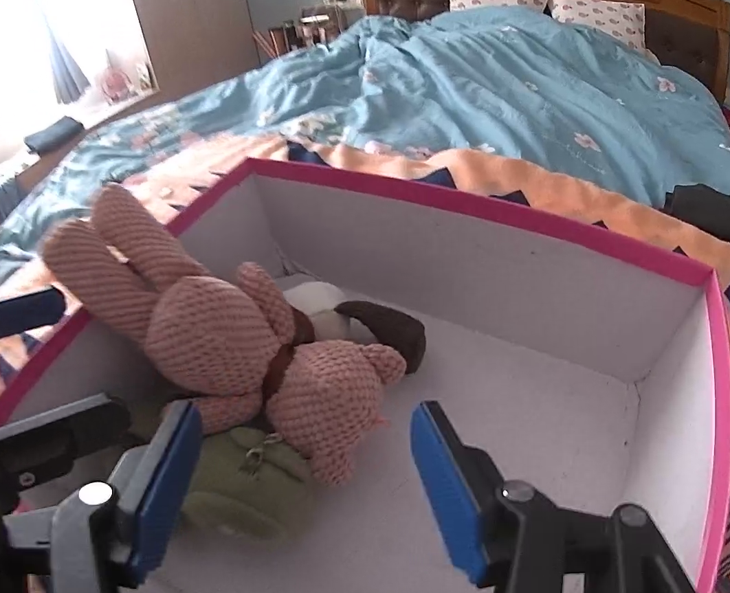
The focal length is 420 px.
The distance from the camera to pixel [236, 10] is 223 centimeters.
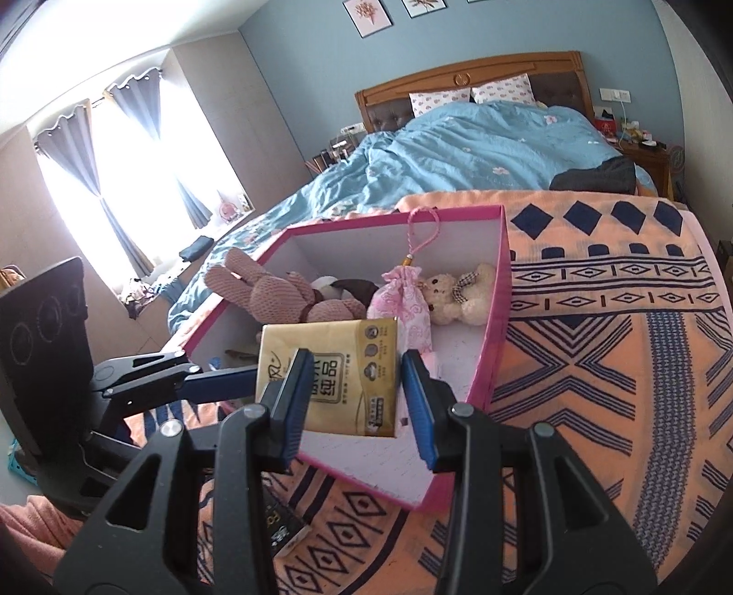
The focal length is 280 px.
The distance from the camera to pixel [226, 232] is 226 centimeters.
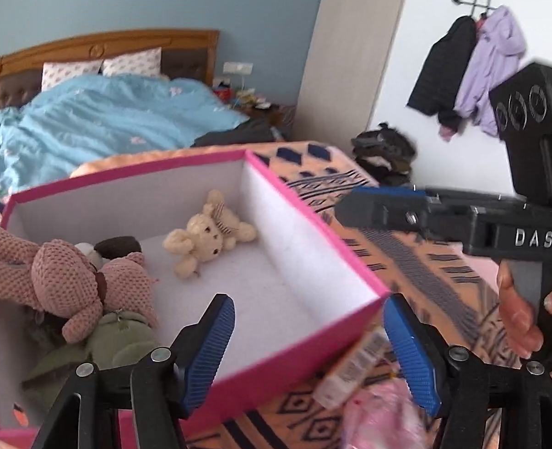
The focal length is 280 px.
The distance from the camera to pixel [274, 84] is 223 centimeters.
